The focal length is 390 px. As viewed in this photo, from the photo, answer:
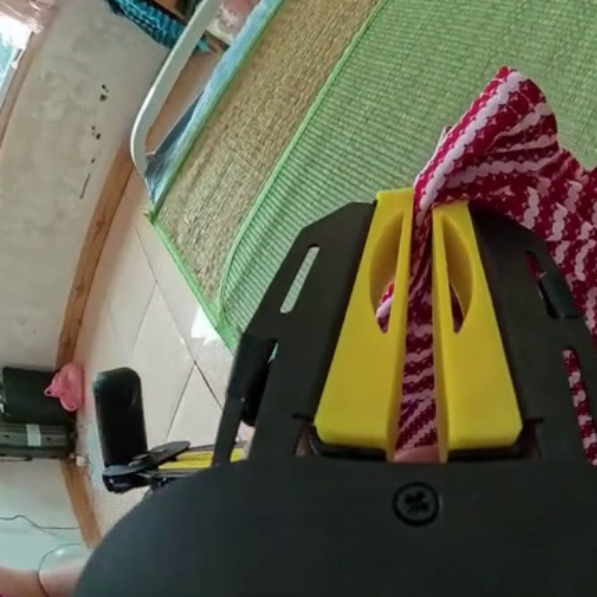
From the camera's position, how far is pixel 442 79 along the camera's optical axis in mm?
400

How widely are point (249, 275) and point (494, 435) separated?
576 millimetres

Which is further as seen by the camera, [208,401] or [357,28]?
[208,401]

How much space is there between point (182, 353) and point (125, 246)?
4.329ft

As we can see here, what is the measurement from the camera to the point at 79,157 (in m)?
2.912

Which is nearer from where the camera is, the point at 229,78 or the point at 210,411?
the point at 229,78

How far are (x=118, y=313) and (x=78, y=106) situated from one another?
156.2cm

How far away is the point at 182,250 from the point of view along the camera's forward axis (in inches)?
31.53

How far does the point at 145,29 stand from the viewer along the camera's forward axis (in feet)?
7.436

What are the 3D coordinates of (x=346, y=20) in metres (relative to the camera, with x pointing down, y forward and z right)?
(-0.460, 0.548, 0.054)

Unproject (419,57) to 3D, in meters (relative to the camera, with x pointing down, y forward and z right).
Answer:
(-0.312, 0.428, 0.145)

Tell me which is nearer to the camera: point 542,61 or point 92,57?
point 542,61

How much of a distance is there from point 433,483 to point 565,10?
490 mm

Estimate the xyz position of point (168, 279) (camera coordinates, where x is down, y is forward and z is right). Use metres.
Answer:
(-0.087, 2.360, -0.778)

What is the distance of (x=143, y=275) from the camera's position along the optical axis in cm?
265.9

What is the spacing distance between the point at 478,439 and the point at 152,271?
2.694 meters

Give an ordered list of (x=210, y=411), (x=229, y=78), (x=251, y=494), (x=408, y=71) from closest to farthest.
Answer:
(x=251, y=494) < (x=408, y=71) < (x=229, y=78) < (x=210, y=411)

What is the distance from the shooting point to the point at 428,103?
0.413 meters

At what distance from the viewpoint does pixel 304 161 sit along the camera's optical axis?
0.564 m

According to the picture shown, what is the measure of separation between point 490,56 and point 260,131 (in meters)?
0.428

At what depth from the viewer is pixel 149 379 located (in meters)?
2.415

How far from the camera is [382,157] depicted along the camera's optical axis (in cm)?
45.8

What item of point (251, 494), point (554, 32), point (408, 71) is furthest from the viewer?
point (408, 71)
